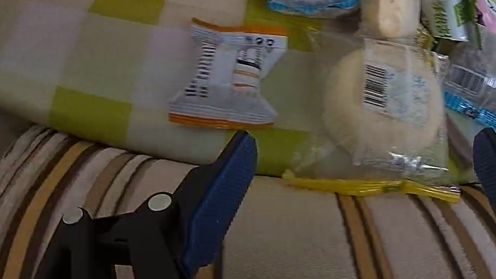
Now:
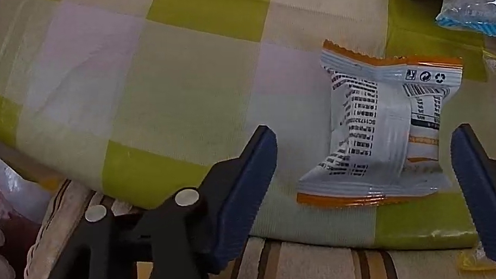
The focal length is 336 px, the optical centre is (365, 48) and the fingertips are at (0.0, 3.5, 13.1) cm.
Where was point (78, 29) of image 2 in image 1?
[42, 18]
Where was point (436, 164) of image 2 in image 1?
[256, 91]
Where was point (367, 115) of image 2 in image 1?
[209, 56]
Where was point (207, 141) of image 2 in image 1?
[117, 85]
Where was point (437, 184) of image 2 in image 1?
[263, 112]
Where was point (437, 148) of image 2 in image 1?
[257, 80]
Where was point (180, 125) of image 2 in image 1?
[102, 76]
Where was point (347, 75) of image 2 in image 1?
[205, 38]
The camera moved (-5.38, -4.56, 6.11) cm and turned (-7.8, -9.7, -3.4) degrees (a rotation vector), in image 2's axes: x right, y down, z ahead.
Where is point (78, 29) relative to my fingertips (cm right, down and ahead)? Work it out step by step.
In image 1: (42, 18)
Lens distortion: too large to triangulate
Depth by eye ~ 11.5 cm
Right of the camera ~ -13.6 cm
Down from the camera ~ -0.9 cm
From the fingertips = (right, down, depth) - fingertips = (-13.6, -0.9, 11.5) - (0.0, 3.5, 13.1) = (-13.6, -4.4, -1.6) cm
Between the fingers? no
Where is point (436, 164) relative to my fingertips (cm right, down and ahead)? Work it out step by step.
In image 1: (256, 91)
Lens distortion: small
With the camera's turn undone = (256, 91) rotated by (7.8, 9.7, 3.4) degrees = (316, 40)
Disparity in y = 40 - 164 = -124 px
Pixels from centre = 40 - 48 = -8 px
Depth = (focal length * move down - pixels from centre * move ahead) / disparity = (336 * (-4.56) - (-8) * 6.11) / (-124) = (-1532.16 - (-48.88)) / (-124) = -1483.28 / (-124) = 12.0 cm
Right of the camera ~ 2.7 cm
Down from the camera ~ 4.4 cm
From the fingertips = (right, down, depth) - fingertips = (2.7, 4.4, 12.0) - (0.0, 3.5, 13.1) = (2.7, 0.9, -1.1) cm
Between the fingers? maybe
